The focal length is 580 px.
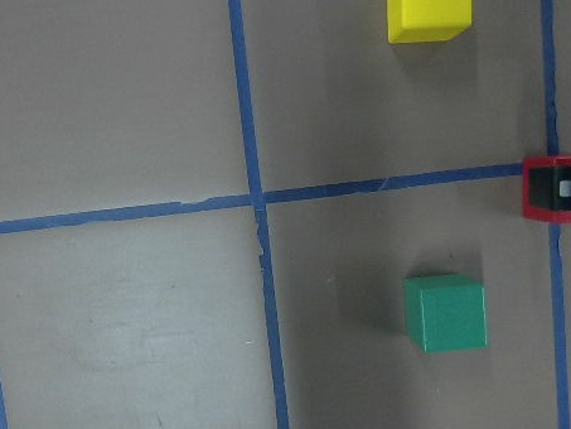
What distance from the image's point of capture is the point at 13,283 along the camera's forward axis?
473mm

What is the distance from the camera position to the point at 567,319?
500 mm

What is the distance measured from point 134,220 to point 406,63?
0.253m

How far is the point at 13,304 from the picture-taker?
1.556 ft

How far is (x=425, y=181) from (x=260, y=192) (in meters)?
0.135

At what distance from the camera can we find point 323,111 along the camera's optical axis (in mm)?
476

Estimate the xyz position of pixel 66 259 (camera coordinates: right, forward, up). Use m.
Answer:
(-0.182, 0.474, -0.037)

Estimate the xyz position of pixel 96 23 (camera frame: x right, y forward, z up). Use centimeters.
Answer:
(-14.9, 46.1, 15.1)

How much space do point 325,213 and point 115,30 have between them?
22.2 centimetres

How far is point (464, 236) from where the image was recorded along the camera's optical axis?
1.606 feet

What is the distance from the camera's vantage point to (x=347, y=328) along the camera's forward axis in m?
0.491

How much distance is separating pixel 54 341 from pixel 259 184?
0.713ft

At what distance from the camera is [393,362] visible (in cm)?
49.5

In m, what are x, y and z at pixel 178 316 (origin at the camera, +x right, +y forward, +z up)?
(-0.090, 0.483, -0.085)

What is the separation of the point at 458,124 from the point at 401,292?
0.471ft

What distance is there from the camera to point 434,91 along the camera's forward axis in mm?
480

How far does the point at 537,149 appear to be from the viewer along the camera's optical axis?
0.488 metres

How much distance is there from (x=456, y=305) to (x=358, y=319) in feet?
0.277

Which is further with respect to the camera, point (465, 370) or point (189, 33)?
point (465, 370)
